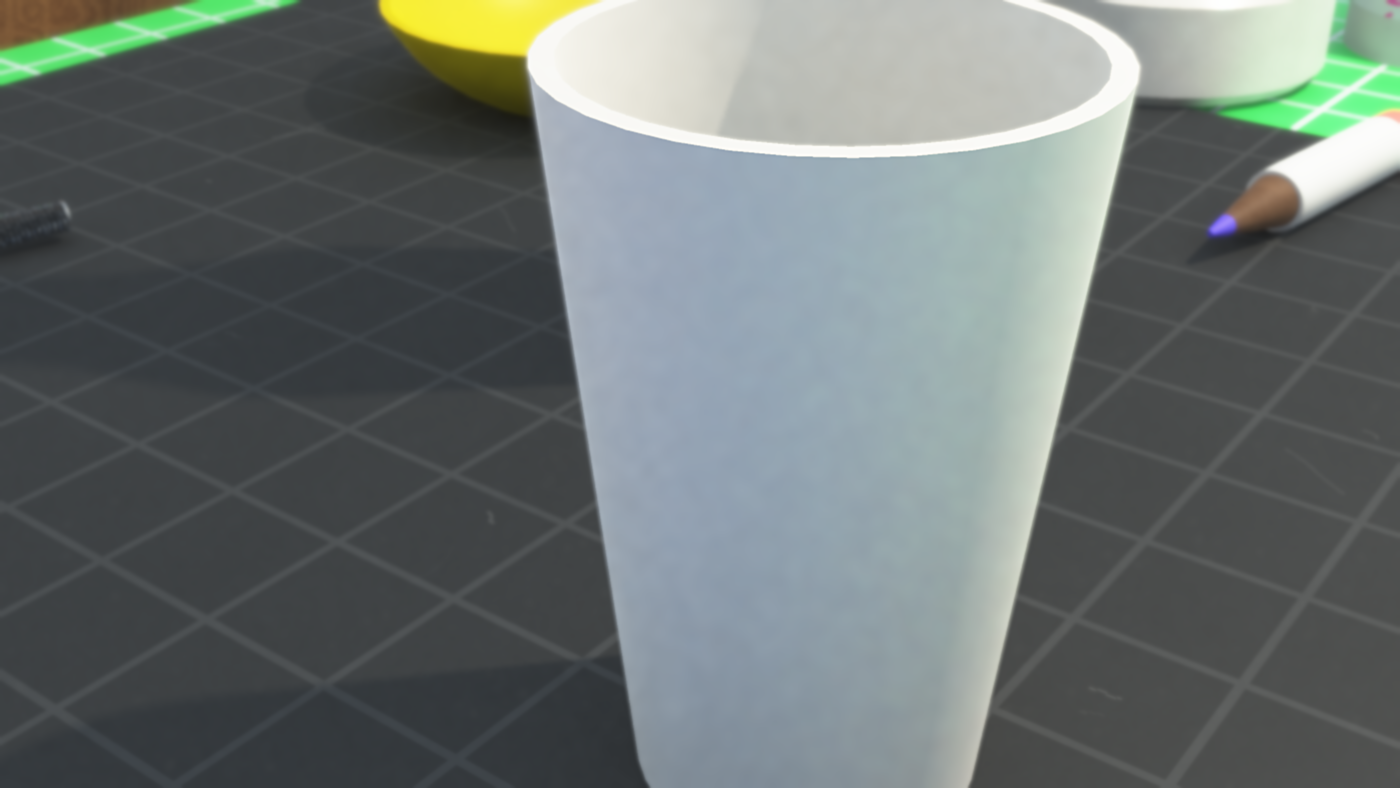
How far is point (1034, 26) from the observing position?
20.9 cm

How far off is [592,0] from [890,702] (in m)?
0.38

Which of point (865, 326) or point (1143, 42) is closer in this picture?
point (865, 326)

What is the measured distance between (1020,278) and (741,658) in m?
0.06

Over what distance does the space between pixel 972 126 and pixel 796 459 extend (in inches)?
2.45

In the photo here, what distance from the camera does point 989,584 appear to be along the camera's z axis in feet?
0.67

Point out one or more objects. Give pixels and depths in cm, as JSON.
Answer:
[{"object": "marker", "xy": [1316, 178], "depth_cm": 40.6}]

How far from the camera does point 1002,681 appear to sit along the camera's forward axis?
10.03 inches

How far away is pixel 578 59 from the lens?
0.668 ft

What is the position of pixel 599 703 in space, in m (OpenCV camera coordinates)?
(-0.015, 0.047, 0.250)

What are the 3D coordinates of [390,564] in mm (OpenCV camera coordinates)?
(-53, 29, 283)

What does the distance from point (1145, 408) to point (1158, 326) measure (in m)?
0.04

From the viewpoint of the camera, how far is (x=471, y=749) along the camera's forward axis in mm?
241

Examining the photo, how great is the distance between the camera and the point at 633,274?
0.589ft

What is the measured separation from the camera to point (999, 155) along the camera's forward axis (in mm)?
165

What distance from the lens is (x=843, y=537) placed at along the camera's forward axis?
18.9cm

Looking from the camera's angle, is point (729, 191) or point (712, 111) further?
point (712, 111)

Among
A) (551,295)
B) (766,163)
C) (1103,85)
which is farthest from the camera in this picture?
(551,295)
